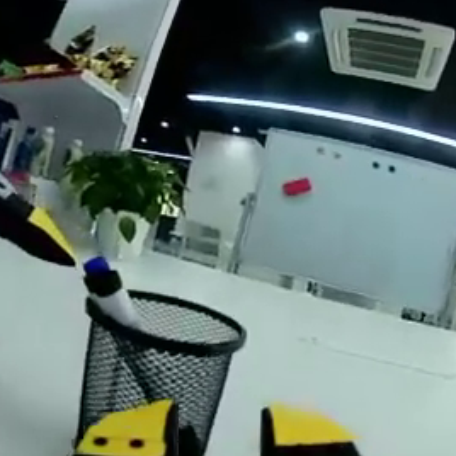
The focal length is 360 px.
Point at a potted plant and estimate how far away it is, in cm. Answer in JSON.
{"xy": [125, 188], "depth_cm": 94.4}
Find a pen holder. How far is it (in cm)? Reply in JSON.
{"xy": [177, 358], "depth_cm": 15.1}
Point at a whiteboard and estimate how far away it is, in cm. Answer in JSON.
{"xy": [373, 233], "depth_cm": 133.9}
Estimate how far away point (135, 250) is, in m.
1.007
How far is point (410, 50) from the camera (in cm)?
211.6
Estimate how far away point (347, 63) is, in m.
2.597
